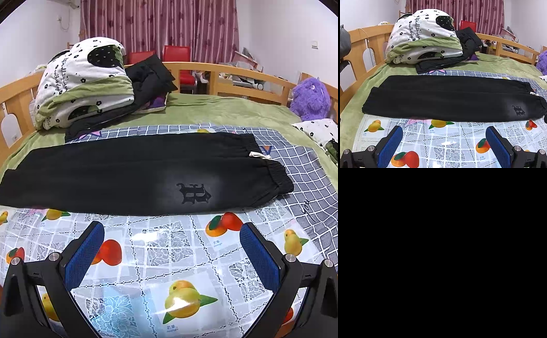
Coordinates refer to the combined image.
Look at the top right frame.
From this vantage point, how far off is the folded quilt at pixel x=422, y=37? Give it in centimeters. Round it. 66 cm
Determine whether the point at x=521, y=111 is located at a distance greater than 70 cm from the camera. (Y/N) N
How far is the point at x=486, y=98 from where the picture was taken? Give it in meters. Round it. 0.39 m
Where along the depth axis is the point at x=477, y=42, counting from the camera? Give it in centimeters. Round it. 82 cm
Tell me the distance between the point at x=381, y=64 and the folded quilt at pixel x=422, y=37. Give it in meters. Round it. 0.43 m
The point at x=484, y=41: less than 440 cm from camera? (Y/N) Y
